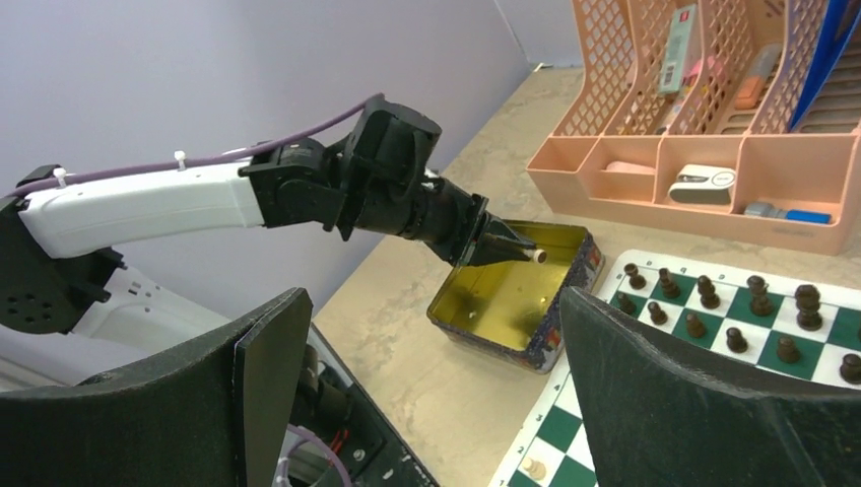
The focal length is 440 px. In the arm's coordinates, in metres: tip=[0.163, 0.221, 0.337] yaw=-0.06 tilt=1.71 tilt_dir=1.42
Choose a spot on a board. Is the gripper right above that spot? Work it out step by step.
Board: pixel (551, 443)
Where the gripper would land: below the picture
Offset right in the picture ≈ -0.085 m
Offset up in the picture ≈ 0.093 m
Picture right, in the arm's axes = (cos(yaw), sin(yaw)) = (cos(-0.06), sin(-0.06)) = (0.998, -0.060)
Picture up, in the arm's axes = (-sin(yaw), cos(yaw)) = (0.060, 0.998)
Move = offset right × picture right + offset up × picture up = -0.085 × (0.998, -0.060) + 0.093 × (0.060, 0.998) = (-0.079, 0.098) m
Target = tip + move = (0.163, 0.221) + (-0.079, 0.098) = (0.084, 0.319) m
Length of the move = √((-0.079)² + 0.098²) = 0.126 m
Lined up (within 0.02 m)? 0.126 ≥ 0.02, so no
